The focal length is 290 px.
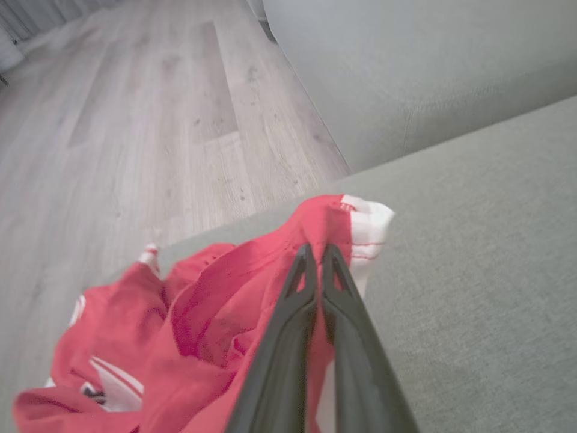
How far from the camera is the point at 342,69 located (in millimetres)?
552

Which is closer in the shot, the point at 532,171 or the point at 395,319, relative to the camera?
the point at 395,319

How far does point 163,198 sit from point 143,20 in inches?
77.52

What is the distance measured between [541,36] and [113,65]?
6.801 ft

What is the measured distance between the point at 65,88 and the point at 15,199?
915 millimetres

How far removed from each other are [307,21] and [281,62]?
631mm

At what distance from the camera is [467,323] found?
18.6cm

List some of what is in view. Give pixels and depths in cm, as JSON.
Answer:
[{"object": "grey cushion", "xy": [533, 271], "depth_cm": 19.2}, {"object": "garment", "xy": [215, 312], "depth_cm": 16.5}]

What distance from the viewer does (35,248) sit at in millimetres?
995

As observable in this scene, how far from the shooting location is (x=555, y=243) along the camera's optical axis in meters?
0.198

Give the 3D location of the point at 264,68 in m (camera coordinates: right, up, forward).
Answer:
(-0.100, 0.643, 1.314)

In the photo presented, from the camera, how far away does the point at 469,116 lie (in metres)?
0.404

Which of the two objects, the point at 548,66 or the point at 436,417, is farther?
the point at 548,66

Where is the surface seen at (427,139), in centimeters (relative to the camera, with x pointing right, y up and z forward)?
(20.9, 11.6, 42.5)

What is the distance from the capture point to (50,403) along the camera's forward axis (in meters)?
0.183

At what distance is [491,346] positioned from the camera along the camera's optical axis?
0.173 metres

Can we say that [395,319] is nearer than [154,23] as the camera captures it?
Yes

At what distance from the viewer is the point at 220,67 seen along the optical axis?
142.4 cm
